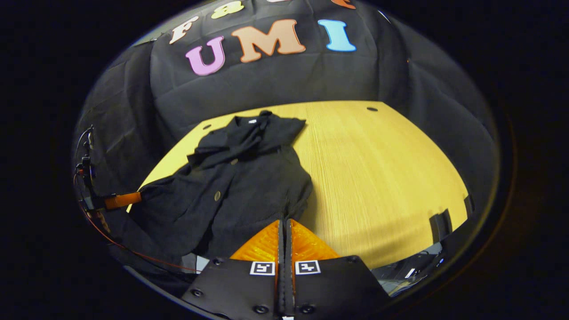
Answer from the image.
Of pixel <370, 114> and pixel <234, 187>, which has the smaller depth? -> Pixel <234, 187>
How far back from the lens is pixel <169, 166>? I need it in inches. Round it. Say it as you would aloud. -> Seventeen inches
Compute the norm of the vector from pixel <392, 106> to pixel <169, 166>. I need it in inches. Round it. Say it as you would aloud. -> Forty-eight inches
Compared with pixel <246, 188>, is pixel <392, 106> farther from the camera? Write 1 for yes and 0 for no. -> 1
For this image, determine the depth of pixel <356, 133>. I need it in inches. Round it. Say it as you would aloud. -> Fifteen inches
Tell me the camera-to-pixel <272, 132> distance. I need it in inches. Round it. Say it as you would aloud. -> Sixteen inches
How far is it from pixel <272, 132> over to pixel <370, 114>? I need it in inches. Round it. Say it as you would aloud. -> Seventeen inches
